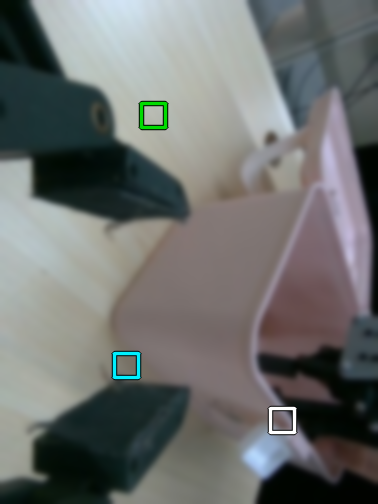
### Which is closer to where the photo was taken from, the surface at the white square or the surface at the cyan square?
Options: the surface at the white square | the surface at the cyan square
the surface at the white square

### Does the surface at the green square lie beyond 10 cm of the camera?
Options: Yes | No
Yes

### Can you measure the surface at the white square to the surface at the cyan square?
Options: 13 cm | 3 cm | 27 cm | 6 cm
13 cm

